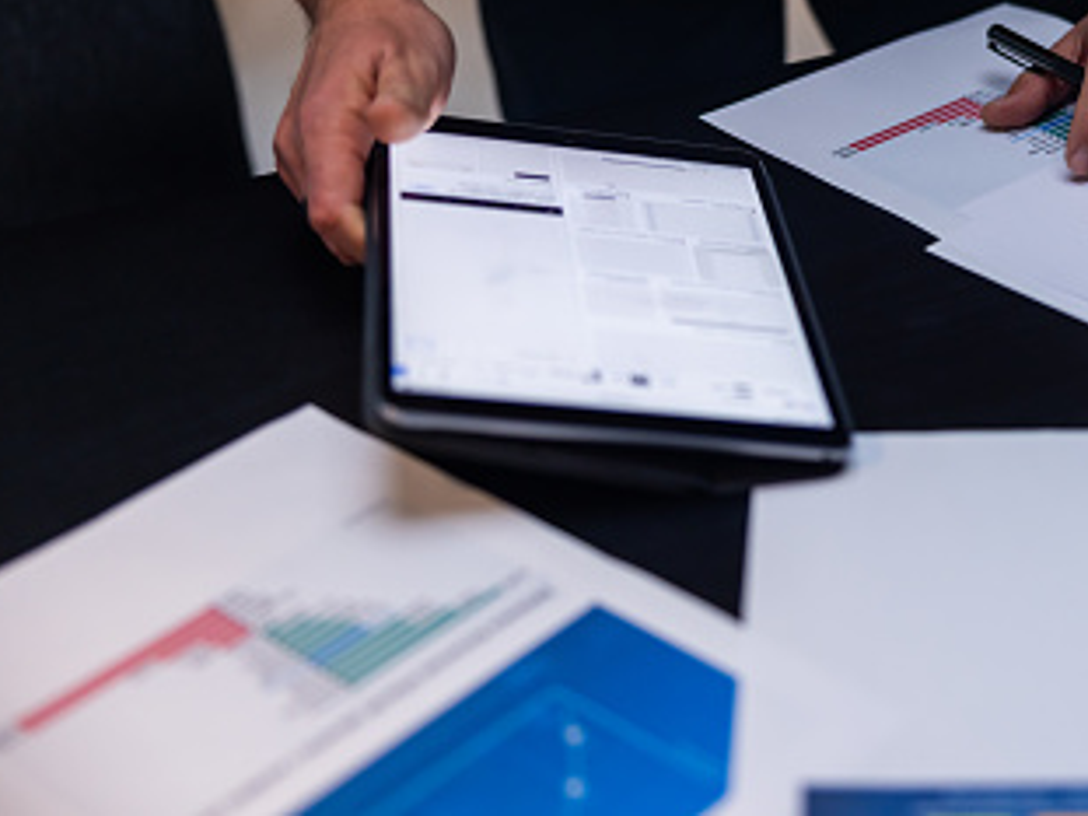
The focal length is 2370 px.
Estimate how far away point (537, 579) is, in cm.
87.6
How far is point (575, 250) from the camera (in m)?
0.970
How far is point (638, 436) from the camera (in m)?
0.894
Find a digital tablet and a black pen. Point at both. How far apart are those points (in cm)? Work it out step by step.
Digital tablet: at (592, 302), depth ≈ 94.2 cm
Black pen: at (1072, 78), depth ≈ 116.3 cm
Offset across the image ≈ 23.3 cm
Depth offset = 116.3 - 94.2 = 22.1 cm
Straight-line distance = sqrt(offset across the image^2 + depth offset^2) = sqrt(23.3^2 + 22.1^2) = 32.1 cm
